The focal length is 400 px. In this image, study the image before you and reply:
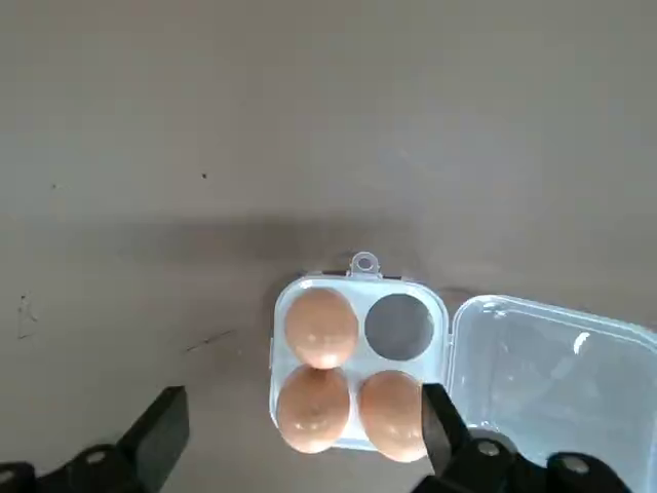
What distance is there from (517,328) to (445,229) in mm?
74

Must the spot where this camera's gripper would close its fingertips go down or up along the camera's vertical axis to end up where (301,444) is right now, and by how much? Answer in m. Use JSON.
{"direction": "down", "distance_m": 0.051}

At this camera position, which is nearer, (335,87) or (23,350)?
(335,87)

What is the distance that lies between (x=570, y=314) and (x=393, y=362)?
0.103 m

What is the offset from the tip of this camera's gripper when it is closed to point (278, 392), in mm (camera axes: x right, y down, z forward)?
(-22, 32, 81)

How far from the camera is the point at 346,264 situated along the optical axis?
26.5 centimetres

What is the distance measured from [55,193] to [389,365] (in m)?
0.250

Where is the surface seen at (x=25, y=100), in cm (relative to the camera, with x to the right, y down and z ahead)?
(-20.5, -10.0, 26.5)

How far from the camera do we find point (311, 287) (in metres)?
0.236

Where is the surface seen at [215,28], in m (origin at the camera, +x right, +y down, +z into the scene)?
(-0.074, -0.142, 0.255)

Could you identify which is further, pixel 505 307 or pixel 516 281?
pixel 516 281

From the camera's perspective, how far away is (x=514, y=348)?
23.2 centimetres

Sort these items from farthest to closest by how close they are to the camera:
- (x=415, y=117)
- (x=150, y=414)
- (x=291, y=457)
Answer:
1. (x=291, y=457)
2. (x=415, y=117)
3. (x=150, y=414)

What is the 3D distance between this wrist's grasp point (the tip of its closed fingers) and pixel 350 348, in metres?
0.065

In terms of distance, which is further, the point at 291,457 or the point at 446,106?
the point at 291,457

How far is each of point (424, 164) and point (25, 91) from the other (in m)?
0.270

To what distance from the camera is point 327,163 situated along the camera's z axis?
10.22 inches

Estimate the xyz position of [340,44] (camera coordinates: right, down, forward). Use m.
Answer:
(0.007, -0.130, 0.253)

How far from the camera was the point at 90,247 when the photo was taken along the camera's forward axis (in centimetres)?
27.1

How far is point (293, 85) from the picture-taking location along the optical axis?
25.6cm

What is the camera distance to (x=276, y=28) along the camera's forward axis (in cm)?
25.4

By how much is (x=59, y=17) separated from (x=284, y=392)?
281 millimetres

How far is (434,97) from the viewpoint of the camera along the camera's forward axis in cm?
25.3

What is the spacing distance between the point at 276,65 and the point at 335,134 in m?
0.058

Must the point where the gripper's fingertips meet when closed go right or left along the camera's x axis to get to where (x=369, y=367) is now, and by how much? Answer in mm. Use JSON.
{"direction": "right", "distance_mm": 32}

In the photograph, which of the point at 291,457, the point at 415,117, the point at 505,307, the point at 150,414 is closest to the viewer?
the point at 150,414

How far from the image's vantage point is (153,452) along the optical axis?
0.112 metres
